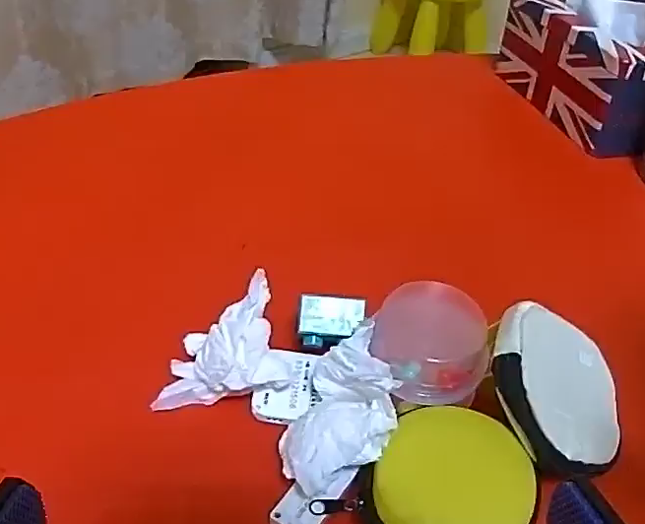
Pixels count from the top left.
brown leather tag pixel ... no brown leather tag visible
sensor-to-yellow round pouch distance ... 22.0 cm
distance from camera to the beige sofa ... not in the image
the point at <634, 391> distance to camera ... 30.2 cm
pixel of the white tag ... <305, 519>
distance camera to the white pouch ... 25.5 cm
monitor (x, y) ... not in this picture
